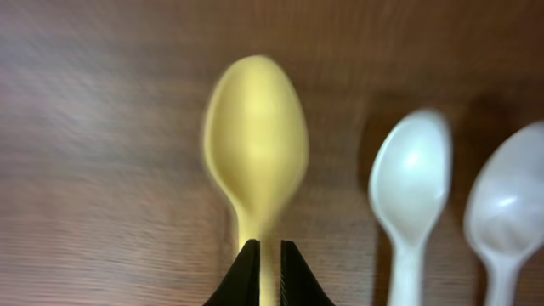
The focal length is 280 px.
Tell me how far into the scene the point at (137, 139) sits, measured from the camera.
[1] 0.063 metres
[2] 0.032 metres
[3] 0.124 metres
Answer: 3
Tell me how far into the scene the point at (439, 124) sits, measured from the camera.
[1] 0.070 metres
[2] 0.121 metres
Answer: 2
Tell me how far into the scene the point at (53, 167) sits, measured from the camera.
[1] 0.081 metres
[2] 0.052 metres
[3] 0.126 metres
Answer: 3
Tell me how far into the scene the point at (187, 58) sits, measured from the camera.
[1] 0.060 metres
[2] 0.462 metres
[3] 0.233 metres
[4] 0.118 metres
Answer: 4
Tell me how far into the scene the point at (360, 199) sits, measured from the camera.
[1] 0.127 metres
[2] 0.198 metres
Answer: 1
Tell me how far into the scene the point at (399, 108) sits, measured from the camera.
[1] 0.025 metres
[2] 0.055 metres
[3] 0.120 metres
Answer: 3
